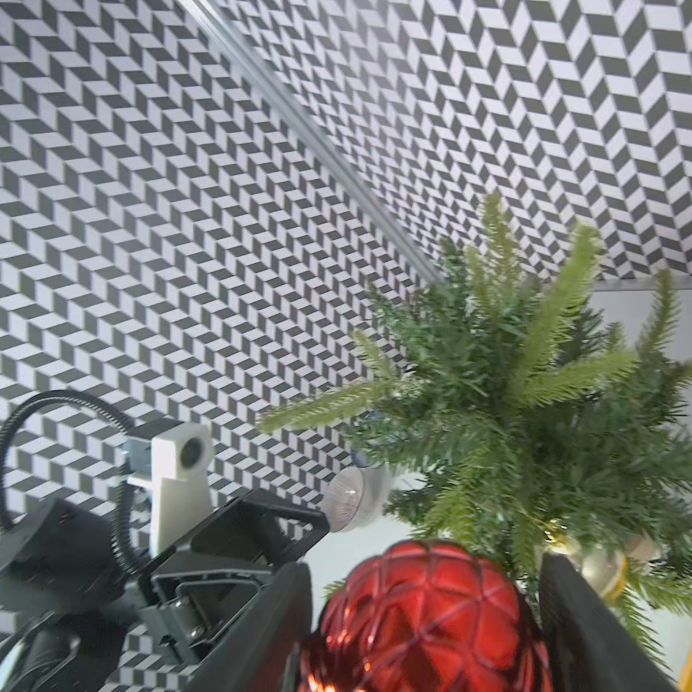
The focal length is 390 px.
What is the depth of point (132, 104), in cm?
59.2
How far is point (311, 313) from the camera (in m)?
0.82
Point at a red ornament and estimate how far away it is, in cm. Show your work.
Location: (428, 623)
Edges: (321, 616), (531, 616)
Span in the image = 531 - 321 = 210 px
True span ≈ 4.3 cm
Depth = focal length * true span / span in the image = 390 * 4.3 / 210 = 8.0 cm
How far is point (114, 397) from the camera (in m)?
0.62
